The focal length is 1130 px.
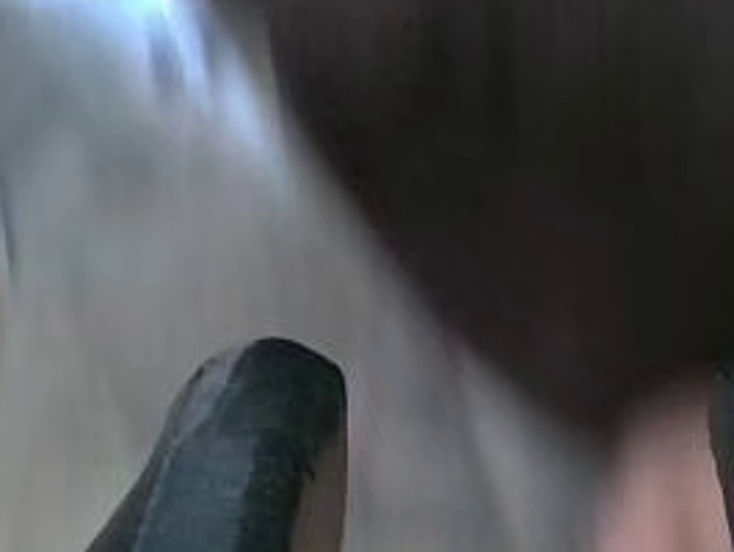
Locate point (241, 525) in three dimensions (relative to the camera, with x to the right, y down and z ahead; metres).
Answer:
(-0.008, 0.015, 0.068)

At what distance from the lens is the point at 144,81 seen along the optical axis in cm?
91.7

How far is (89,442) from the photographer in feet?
2.615

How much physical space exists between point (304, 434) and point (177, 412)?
0.041 ft

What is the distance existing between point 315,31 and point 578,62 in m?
0.044

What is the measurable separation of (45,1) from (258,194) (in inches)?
11.38

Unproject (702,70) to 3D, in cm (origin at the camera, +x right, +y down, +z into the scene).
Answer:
(5.5, -3.4, 18.1)

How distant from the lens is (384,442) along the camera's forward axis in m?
0.738

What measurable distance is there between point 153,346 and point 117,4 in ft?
1.044

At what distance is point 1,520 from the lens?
0.792 metres

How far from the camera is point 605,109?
0.189m

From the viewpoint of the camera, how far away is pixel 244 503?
0.070 m

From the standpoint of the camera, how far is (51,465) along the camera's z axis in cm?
79.8

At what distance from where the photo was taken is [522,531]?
2.249ft

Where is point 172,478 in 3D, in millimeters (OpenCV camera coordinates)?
(-13, 13, 73)

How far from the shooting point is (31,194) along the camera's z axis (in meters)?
0.896
